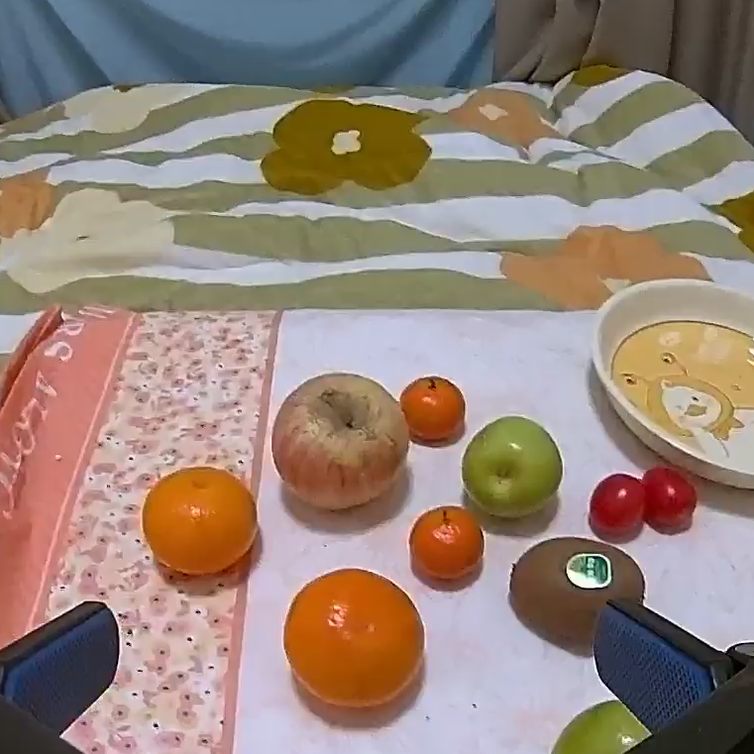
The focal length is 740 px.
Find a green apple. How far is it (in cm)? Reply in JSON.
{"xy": [514, 460], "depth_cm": 37.4}
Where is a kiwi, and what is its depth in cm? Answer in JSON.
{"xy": [564, 581], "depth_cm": 33.0}
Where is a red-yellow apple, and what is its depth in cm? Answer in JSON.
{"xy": [338, 442], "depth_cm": 36.7}
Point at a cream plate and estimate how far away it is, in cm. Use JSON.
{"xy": [734, 388], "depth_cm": 46.4}
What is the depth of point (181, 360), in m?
0.505
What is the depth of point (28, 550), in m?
0.388
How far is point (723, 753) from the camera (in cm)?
6.9
